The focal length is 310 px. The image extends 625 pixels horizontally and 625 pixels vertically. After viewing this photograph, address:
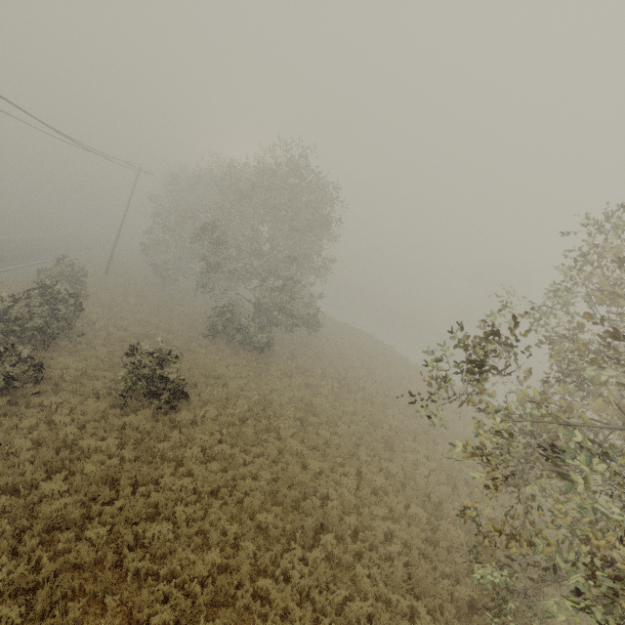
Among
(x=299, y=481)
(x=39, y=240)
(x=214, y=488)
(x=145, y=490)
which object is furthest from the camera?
(x=39, y=240)

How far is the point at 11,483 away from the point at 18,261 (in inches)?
1170

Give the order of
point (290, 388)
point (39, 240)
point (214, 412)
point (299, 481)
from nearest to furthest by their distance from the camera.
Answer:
point (299, 481) → point (214, 412) → point (290, 388) → point (39, 240)

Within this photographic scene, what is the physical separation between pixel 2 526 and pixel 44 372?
25.7 ft

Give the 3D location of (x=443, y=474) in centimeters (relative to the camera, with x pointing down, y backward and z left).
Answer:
(760, -1470, -618)

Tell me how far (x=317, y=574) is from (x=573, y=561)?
595cm

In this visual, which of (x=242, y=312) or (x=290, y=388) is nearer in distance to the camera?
(x=290, y=388)

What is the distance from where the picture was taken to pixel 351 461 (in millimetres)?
13930

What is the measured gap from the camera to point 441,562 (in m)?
9.95

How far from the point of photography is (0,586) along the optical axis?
21.0 feet

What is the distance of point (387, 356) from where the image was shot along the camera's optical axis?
110ft

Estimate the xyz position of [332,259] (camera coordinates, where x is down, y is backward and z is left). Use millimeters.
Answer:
(-4497, -26406, -1692)

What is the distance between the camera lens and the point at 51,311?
16109 mm

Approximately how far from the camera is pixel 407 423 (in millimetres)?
18922

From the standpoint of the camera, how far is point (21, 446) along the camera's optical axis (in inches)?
380

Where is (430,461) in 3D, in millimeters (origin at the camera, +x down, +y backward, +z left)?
(7476, -15688, -5907)

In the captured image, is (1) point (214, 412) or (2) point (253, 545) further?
(1) point (214, 412)

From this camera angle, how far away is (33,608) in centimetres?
632

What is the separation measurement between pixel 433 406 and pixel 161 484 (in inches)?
724

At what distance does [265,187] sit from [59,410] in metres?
18.1

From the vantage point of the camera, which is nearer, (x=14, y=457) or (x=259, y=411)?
(x=14, y=457)

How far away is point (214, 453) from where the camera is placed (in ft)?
38.7
